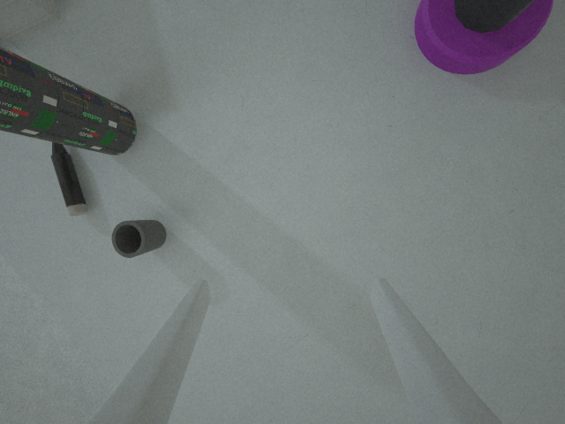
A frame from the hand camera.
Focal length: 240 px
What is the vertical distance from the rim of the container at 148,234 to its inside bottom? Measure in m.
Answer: approximately 0.03 metres
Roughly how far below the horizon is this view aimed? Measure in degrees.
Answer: approximately 80 deg
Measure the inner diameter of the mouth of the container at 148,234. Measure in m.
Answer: approximately 0.03 metres
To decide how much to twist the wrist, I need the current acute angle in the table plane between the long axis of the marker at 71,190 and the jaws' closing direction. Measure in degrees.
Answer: approximately 73 deg
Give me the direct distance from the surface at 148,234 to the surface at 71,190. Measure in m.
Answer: approximately 0.11 metres
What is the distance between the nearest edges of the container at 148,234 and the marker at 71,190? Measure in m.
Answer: approximately 0.06 metres
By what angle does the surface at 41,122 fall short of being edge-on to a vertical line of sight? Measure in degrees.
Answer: approximately 0 deg
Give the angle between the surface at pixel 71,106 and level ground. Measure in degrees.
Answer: approximately 90 deg
